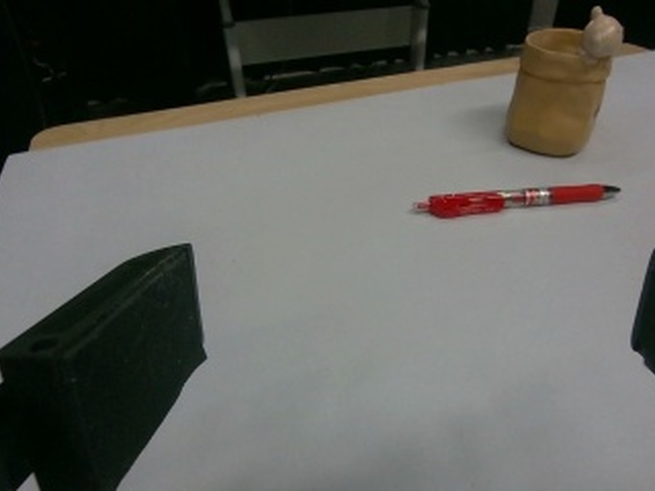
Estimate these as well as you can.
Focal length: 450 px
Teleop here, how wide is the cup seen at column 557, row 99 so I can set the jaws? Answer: 67 mm
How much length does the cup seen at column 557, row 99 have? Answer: 105 mm
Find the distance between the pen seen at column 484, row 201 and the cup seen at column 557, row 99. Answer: 113 mm
